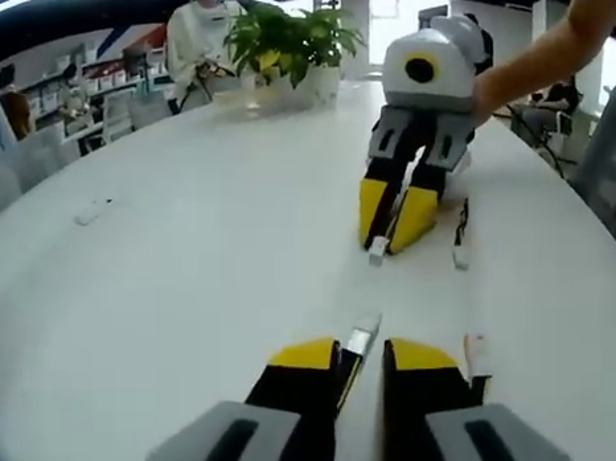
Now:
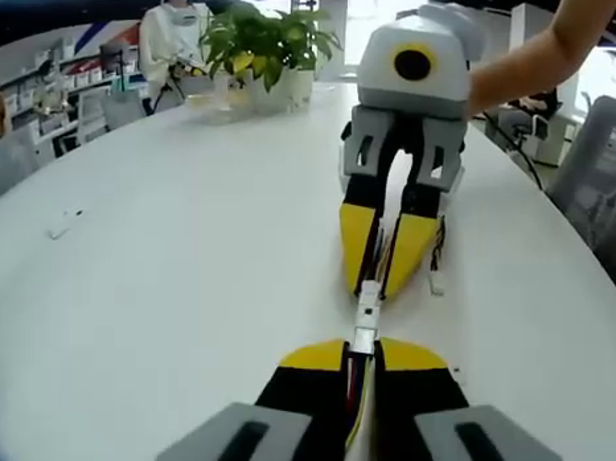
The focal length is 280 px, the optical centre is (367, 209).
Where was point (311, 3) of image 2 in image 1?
[333, 2]
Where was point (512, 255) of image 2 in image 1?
[532, 237]
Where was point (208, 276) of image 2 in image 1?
[238, 252]
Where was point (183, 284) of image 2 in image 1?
[213, 259]
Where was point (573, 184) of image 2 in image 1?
[594, 177]
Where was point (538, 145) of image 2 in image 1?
[563, 142]
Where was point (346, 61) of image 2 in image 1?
[371, 60]
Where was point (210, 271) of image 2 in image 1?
[241, 247]
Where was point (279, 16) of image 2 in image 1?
[303, 15]
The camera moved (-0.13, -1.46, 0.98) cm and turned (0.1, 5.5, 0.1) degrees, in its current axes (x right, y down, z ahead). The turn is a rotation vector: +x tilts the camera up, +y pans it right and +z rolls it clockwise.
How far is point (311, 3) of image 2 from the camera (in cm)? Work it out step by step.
Match in image 1: (333, 2)
Lens distortion: too large to triangulate
Estimated depth: about 173.7 cm
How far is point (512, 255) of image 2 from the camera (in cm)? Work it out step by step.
Match in image 1: (532, 237)
Lens distortion: too large to triangulate
Estimated depth: about 20.9 cm
